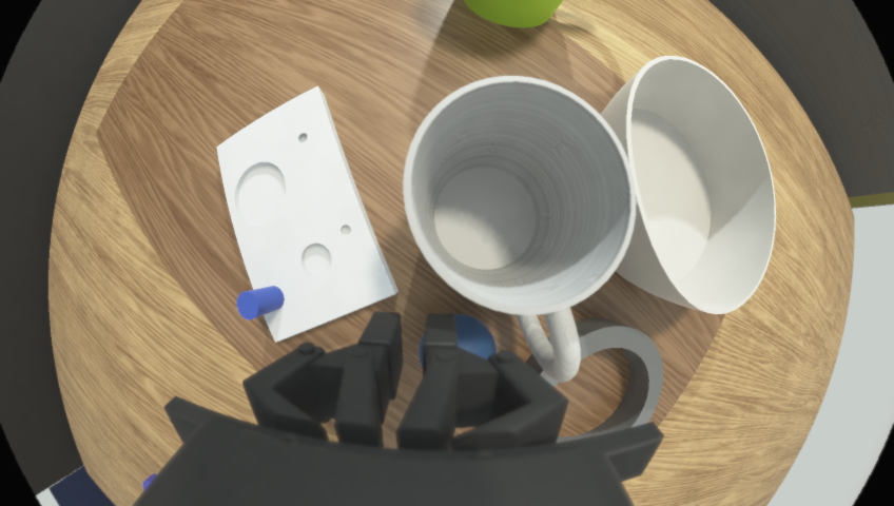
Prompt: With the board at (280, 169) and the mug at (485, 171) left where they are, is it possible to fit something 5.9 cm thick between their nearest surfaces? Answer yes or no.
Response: no

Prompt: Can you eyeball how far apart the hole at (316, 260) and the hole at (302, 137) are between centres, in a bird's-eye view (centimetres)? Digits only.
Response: 7.2

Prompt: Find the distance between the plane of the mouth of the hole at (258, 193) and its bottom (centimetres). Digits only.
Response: 0.5

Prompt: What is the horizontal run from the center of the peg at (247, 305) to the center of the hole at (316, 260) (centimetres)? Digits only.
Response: 3.6

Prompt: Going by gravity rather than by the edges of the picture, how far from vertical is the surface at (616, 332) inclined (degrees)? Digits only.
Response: 89

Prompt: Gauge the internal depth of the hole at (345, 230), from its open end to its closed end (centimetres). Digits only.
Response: 0.3

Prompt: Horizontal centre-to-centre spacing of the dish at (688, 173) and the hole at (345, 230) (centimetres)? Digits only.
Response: 20.3

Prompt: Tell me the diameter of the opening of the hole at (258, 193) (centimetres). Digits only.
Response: 3.9

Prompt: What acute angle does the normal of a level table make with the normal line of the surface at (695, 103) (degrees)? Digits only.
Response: 84

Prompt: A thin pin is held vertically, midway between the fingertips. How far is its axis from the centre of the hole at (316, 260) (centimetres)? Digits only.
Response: 6.3

